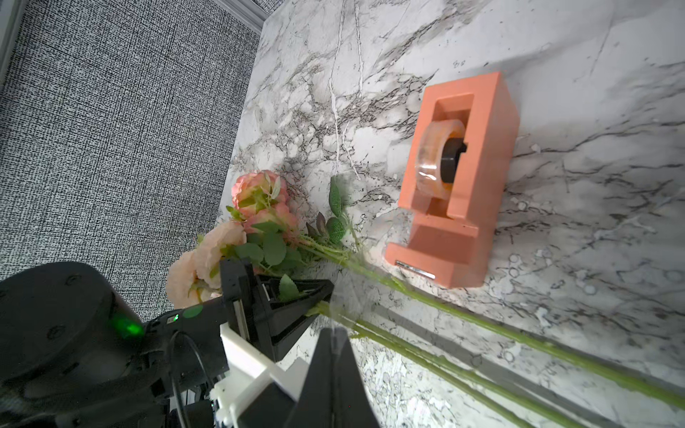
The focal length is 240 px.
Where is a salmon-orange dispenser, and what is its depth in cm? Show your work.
Position in the image: (448, 229)
Edges: (407, 164), (504, 187)
Apparent span = sqrt((504 - 407)**2 + (187 - 164)**2) = 100 px
Real span ~ 6.7 cm
Distance from the camera = focal length * real span / apparent span = 240 * 6.7 / 100 = 16.1 cm
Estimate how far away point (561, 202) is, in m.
0.146
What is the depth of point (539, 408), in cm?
13.5
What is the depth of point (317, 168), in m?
0.337
